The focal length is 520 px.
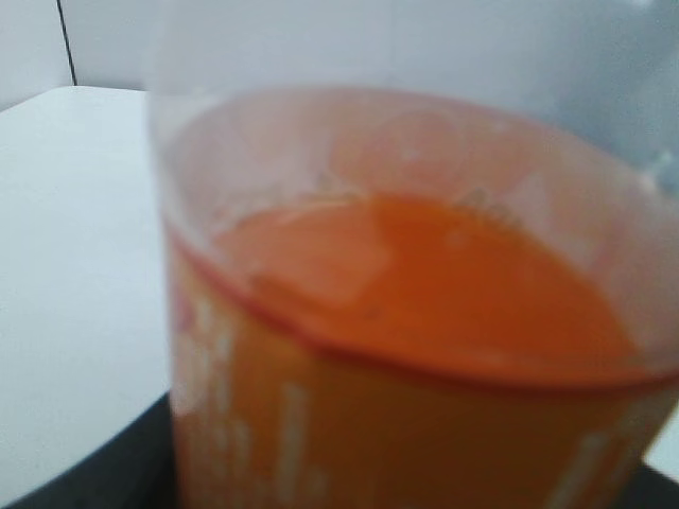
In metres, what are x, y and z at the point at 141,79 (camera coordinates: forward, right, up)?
(0.659, -0.248, 0.198)

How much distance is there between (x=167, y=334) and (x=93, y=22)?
0.51 metres

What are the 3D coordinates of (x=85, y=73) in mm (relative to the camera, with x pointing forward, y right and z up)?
(668, -323, 207)

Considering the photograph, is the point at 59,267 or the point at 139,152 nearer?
the point at 59,267

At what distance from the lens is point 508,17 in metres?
0.57

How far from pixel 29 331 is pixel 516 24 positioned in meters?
0.54

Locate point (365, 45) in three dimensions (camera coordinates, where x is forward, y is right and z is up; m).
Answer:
(0.583, 0.029, 0.214)

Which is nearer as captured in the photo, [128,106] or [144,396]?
[144,396]

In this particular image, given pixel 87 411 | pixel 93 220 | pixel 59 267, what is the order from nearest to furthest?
pixel 87 411 < pixel 59 267 < pixel 93 220

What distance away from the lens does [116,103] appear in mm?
583

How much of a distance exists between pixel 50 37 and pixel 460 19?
0.48 m

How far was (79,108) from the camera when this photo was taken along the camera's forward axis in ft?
1.86

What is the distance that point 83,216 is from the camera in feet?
1.27

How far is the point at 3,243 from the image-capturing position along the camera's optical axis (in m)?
0.36

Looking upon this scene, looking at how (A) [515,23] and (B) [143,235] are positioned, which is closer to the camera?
(B) [143,235]

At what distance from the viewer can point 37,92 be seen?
2.029 ft

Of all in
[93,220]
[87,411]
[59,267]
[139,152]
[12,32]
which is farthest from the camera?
[12,32]

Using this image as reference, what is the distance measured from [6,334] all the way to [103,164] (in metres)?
0.21

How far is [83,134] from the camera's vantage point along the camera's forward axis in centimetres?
51.2

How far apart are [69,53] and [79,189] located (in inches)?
12.93

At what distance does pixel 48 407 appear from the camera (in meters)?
0.25

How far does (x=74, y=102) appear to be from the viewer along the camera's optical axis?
582 mm

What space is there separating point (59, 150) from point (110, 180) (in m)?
0.09
